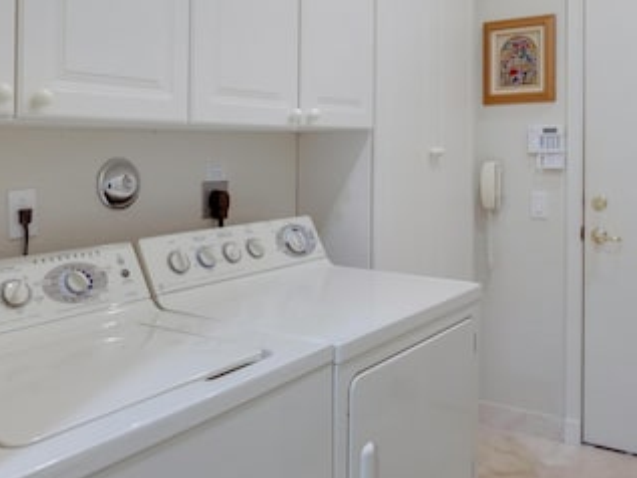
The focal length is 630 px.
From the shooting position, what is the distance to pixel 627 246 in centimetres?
258

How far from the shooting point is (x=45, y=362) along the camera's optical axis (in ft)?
3.85

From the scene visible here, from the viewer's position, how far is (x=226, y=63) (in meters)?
1.55

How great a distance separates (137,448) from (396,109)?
1.61m

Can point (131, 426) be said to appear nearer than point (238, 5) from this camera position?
Yes

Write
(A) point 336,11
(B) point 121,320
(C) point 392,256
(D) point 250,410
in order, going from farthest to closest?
(C) point 392,256, (A) point 336,11, (B) point 121,320, (D) point 250,410

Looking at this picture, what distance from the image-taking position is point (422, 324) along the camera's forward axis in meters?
1.52

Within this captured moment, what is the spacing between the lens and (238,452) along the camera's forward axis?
106 cm

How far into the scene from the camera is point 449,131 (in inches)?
102

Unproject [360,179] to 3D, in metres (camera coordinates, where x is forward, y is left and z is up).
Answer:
(2.14, -0.15, 0.21)

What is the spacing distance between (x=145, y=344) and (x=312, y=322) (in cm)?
35

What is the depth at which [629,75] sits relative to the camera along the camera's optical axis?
249 cm

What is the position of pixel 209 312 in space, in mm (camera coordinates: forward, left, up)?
(1492, 248, -165)

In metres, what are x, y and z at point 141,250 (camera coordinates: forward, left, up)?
(1.58, 0.43, -0.02)

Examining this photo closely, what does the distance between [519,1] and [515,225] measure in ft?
3.33

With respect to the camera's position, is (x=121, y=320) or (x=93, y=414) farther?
(x=121, y=320)

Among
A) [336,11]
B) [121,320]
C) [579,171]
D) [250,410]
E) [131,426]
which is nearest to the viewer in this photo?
[131,426]

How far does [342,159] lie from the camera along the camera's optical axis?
218 cm

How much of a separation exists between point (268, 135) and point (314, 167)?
20 cm

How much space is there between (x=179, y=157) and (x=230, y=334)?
30.9 inches

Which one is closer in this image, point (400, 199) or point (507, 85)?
point (400, 199)

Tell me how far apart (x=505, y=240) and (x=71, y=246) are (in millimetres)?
1924

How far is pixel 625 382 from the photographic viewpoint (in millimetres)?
2656
